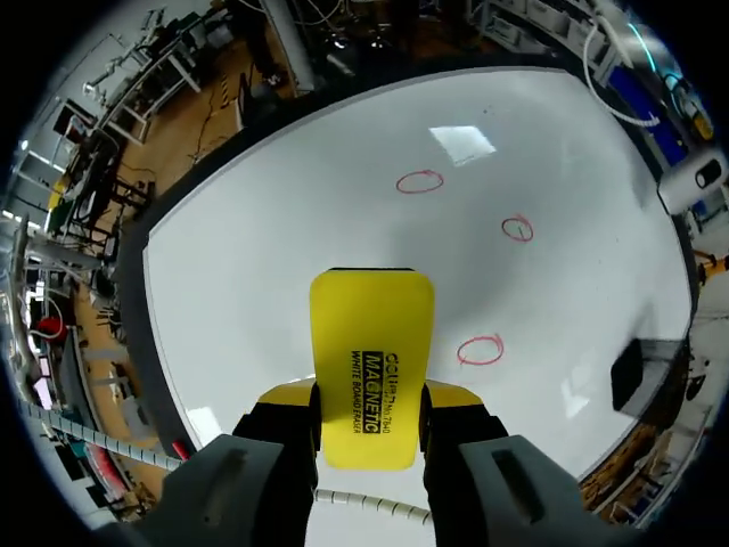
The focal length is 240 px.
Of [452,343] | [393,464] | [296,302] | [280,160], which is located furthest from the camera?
[280,160]

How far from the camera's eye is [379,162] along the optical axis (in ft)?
0.720

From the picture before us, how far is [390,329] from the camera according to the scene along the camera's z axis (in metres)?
0.087

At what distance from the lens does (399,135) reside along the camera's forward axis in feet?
0.729

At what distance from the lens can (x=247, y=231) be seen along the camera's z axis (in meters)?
0.225

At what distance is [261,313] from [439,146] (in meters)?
0.244

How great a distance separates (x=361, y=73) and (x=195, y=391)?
47.1 centimetres

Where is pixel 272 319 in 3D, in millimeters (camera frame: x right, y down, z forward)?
(-91, 38, 208)

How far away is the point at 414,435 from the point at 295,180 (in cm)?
24.2

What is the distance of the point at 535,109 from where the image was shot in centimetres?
21.1

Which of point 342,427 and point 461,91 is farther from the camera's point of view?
point 461,91

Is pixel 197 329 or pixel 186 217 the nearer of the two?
pixel 197 329

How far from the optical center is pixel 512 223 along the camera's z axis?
19.5 cm

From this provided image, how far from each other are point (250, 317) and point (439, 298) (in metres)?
0.176

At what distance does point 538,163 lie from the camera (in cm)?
20.0

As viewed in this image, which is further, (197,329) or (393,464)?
(197,329)

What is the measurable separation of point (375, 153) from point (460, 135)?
9.8 cm

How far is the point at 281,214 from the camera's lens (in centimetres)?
22.3

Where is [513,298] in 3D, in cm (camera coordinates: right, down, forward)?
(12.6, 1.7, 18.6)

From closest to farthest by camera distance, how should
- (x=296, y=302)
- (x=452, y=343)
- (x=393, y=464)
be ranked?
1. (x=393, y=464)
2. (x=452, y=343)
3. (x=296, y=302)

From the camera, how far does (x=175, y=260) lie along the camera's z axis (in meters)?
0.235

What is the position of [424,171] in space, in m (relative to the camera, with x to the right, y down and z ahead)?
(0.052, -0.104, 0.213)

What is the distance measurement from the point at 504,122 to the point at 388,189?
0.180m
